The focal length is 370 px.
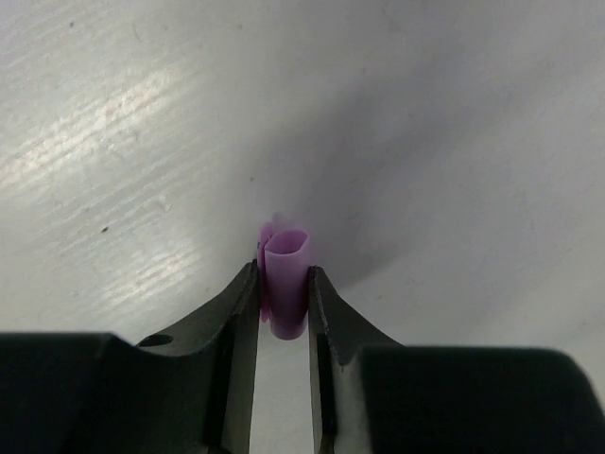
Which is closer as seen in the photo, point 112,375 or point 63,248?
point 112,375

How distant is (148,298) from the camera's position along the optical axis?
15.3 centimetres

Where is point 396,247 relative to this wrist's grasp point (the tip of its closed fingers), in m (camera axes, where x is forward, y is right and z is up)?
(0.008, 0.046, 0.010)

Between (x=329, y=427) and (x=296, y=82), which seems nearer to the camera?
(x=329, y=427)

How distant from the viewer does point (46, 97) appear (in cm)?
12.1

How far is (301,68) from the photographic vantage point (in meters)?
0.127

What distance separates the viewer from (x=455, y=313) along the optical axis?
6.89 inches

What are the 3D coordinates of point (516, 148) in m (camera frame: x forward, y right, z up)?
(0.147, 0.086, 0.033)

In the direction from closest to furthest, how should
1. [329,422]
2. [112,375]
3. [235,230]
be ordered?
1. [112,375]
2. [329,422]
3. [235,230]

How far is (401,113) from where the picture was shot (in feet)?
0.448

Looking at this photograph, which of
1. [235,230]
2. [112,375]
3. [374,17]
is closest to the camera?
[112,375]

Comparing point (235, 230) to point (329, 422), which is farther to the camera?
point (235, 230)

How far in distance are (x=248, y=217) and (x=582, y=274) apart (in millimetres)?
161

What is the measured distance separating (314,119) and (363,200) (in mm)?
37

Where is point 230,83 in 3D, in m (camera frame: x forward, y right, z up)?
(0.126, -0.024, 0.050)

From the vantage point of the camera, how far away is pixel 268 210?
0.145 meters

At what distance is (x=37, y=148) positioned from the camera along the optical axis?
0.126 metres

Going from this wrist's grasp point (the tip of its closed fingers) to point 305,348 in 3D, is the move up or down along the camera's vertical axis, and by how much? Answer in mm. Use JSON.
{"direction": "down", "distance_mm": 38}

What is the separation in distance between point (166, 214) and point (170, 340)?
7.5 centimetres

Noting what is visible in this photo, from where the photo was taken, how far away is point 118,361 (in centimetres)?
4.0

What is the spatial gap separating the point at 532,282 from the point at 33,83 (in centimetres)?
21.7

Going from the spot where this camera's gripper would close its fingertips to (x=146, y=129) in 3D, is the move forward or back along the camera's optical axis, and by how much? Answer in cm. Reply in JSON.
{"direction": "back", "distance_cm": 2.1}

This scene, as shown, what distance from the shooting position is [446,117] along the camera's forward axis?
0.139 meters

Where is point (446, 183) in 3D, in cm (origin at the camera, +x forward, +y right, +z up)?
(14.9, 5.9, 1.9)

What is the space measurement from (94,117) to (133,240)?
0.046m

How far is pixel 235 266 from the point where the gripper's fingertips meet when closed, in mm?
21

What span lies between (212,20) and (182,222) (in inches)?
2.81
